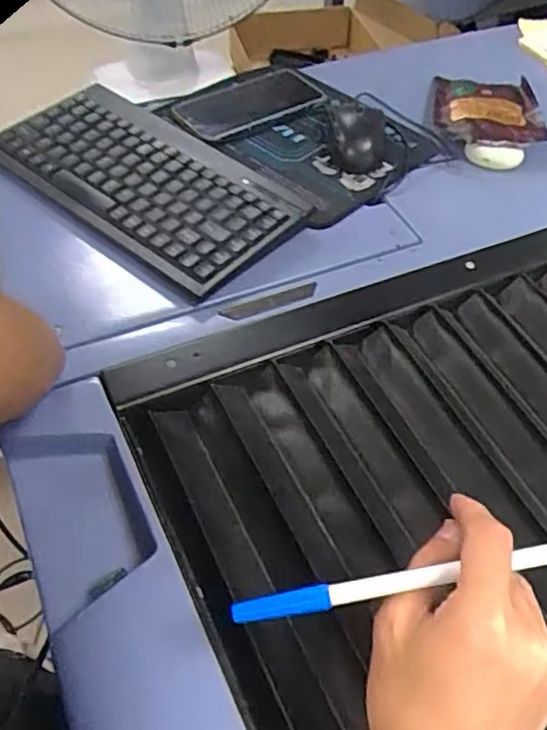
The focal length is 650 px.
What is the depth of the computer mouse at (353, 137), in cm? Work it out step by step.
Endpoints: (356, 101), (356, 174)
Actual size: about 7.6 cm
Size in pixels = 174 - 101 = 73 px
Depth = focal length * actual size / size in pixels = 650 * 7.6 / 73 = 67.7 cm
